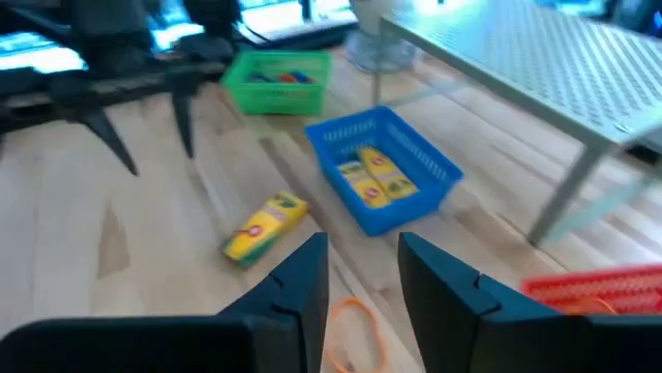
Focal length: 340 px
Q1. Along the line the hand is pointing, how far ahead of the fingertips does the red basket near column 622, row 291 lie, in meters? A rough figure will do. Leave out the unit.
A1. 0.12

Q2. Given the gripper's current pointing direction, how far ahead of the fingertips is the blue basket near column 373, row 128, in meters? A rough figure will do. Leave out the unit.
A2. 0.34

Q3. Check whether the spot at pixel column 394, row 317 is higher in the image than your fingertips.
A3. Nope.

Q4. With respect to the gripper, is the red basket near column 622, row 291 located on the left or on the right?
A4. right

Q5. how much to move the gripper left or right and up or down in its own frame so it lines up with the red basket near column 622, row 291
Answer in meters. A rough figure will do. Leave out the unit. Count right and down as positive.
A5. [0.21, 0.11]

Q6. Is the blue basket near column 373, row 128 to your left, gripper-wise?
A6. Nope.

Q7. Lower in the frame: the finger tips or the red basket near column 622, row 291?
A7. The red basket near column 622, row 291.

